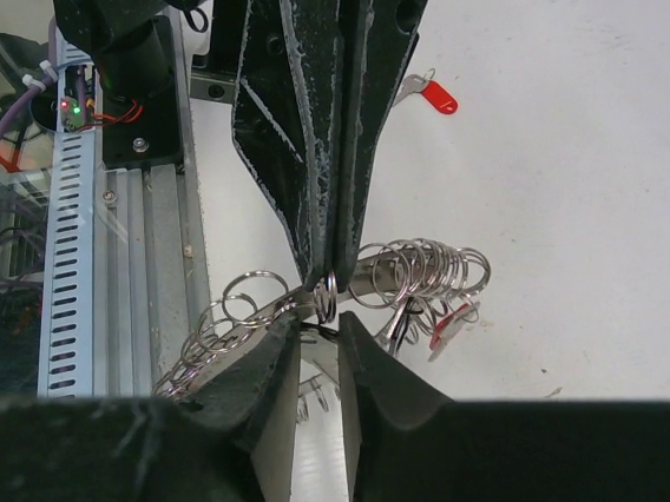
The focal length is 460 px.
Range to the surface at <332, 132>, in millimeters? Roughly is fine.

The surface at <332, 132> is at a depth of 130 mm.

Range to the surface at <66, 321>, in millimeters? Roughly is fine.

The surface at <66, 321> is at a depth of 339 mm.

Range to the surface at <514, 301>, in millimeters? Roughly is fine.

The surface at <514, 301> is at a depth of 363 mm.

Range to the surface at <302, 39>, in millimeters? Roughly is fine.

The surface at <302, 39> is at a depth of 126 mm.

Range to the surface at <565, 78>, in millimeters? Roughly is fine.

The surface at <565, 78> is at a depth of 487 mm.

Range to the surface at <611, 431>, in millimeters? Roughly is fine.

The surface at <611, 431> is at a depth of 33 mm.

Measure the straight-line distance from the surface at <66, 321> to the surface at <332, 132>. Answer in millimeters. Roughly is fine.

The estimated distance from the surface at <332, 132> to the surface at <66, 321> is 304 mm.

